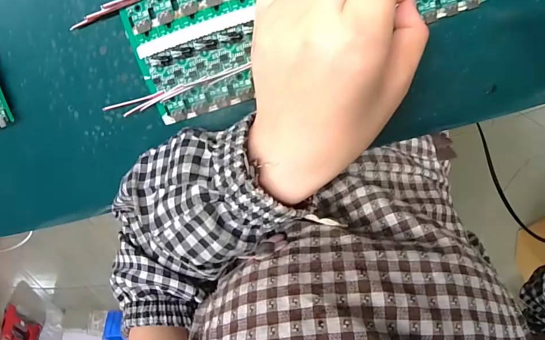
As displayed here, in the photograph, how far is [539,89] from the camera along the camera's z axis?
22.1cm

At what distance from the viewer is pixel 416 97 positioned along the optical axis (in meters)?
0.228

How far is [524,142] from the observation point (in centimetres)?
110.1

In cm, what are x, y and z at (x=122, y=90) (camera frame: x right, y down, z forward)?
(-10.6, -4.9, 22.4)

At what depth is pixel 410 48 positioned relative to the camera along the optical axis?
0.168m

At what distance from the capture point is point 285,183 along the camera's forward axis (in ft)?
0.630

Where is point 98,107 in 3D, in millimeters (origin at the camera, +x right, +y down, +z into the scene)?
(-129, -39, 231)

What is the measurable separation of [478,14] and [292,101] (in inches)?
5.71

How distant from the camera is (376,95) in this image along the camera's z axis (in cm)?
15.9

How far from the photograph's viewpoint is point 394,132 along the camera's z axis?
0.248 meters

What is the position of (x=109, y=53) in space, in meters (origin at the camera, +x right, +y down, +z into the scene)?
(-0.112, -0.071, 0.209)

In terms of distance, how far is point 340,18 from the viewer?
0.137 meters

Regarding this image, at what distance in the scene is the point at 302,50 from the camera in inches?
5.92
